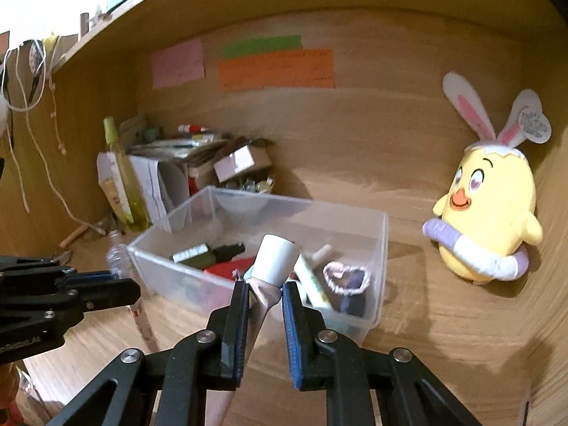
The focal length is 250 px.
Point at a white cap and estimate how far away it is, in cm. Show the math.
Position in the image: (277, 256)
Opposite edges: (257, 253), (293, 267)
Size in pixels = sqrt((293 - 257)^2 + (267 - 253)^2) = 39 px
Physical size ≈ 2.0 cm
Distance = focal length * physical size / size in pixels = 250 * 2.0 / 39 = 12.8 cm
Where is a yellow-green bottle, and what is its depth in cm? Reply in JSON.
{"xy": [131, 201], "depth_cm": 39.5}
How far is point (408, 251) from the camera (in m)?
0.308
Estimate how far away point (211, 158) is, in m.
0.399
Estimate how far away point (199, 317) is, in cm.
25.5
